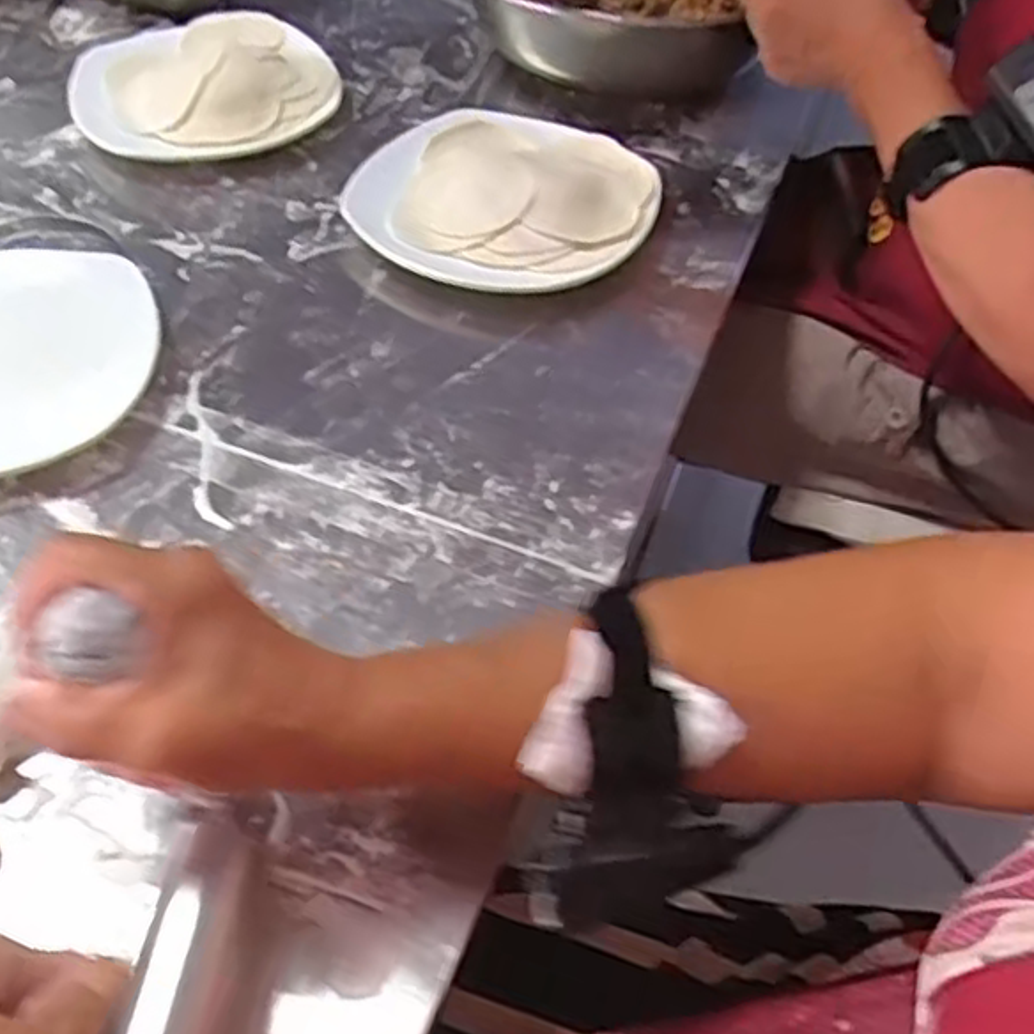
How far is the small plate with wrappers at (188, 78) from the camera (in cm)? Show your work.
Endpoints: (76, 128), (331, 59)
Actual size ≈ 18.6 cm
Apparent size = √((331 - 76)² + (128 - 59)²) = 264 px
Focal length ≈ 1050 px
Depth = focal length · actual size / apparent size = 1050 · 18.6 / 264 = 74.0 cm
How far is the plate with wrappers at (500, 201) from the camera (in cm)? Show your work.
Endpoints: (350, 176), (649, 235)
Actual size ≈ 19.0 cm
Apparent size = √((649 - 350)² + (235 - 176)²) = 305 px
Depth = focal length · actual size / apparent size = 1050 · 19.0 / 305 = 65.4 cm
